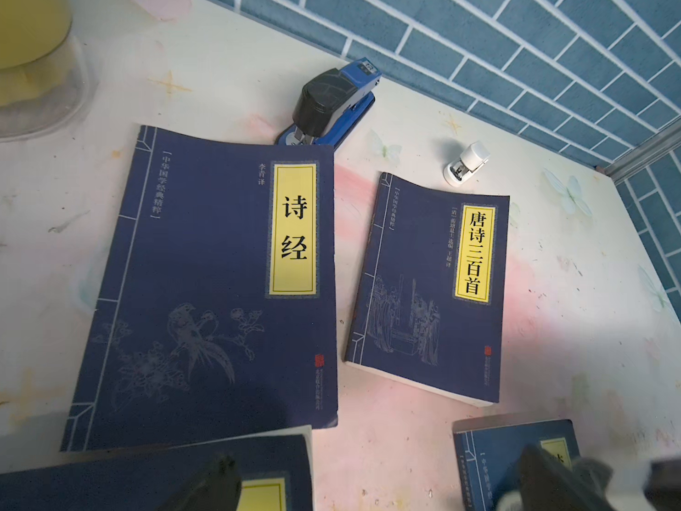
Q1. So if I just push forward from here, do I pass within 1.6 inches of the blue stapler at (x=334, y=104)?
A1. No

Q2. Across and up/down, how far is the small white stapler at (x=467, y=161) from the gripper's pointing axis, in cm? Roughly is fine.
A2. Right by 10 centimetres, up by 4 centimetres

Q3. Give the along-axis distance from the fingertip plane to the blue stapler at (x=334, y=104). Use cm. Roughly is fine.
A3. 19 centimetres

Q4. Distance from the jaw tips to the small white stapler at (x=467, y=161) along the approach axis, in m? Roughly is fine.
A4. 0.29 metres

